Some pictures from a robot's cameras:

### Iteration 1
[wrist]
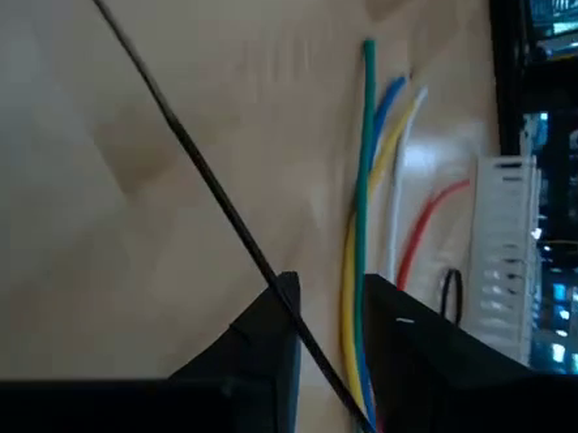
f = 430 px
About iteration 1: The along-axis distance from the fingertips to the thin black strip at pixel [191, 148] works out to 2.2 cm.

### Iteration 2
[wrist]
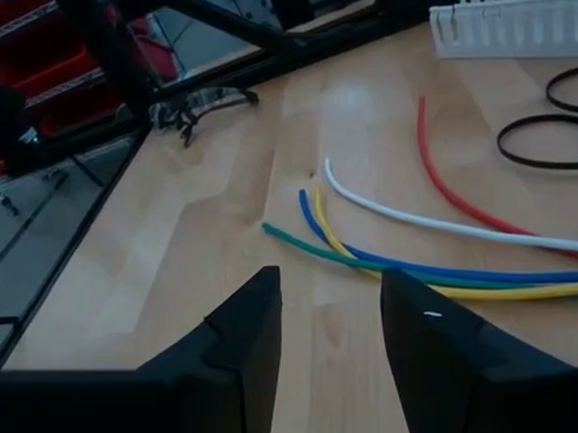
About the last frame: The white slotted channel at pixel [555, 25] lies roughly 32.3 cm from the fingertips.

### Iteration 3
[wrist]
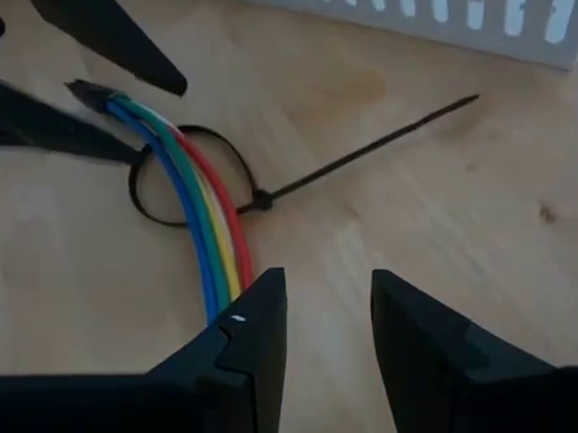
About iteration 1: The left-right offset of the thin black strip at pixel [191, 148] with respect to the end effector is 3.6 cm to the left.

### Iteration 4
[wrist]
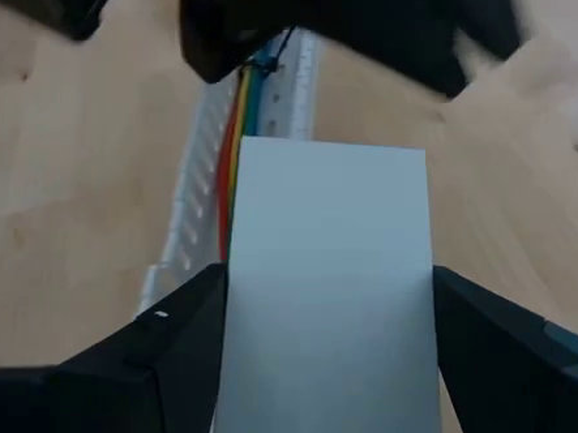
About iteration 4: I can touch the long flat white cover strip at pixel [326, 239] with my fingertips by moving 0.1 cm to the right, 1.1 cm up and 0.4 cm forward.
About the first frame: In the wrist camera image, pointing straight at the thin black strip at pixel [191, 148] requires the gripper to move up.

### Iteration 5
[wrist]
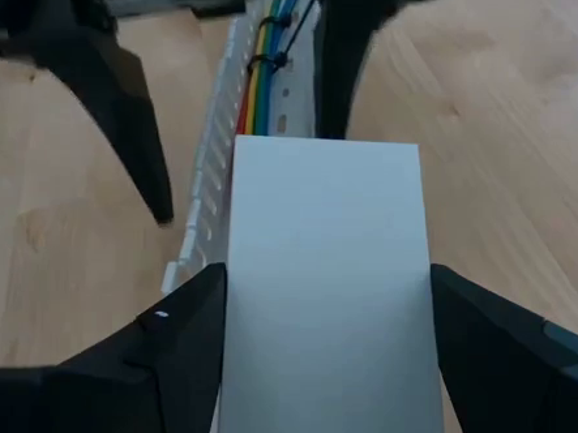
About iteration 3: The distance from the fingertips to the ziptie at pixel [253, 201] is 8.4 cm.
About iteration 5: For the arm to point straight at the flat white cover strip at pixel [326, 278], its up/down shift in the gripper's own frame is 0.5 cm up.
